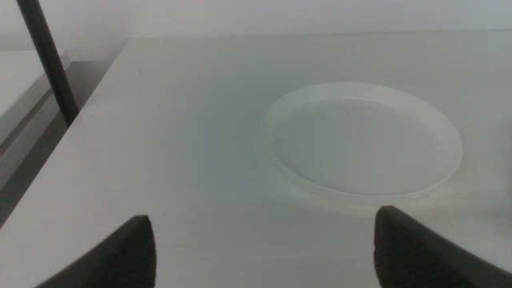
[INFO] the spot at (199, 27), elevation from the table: 1.9 cm
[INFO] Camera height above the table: 22.6 cm
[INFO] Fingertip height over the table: 12.9 cm
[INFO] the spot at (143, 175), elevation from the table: 0.0 cm
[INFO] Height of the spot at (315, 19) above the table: 2.7 cm
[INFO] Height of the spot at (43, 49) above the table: 8.5 cm
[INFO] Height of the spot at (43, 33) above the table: 10.0 cm
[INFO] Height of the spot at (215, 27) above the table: 1.9 cm
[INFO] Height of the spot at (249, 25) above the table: 2.0 cm
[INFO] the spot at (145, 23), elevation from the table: 2.8 cm
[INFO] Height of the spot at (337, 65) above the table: 0.0 cm
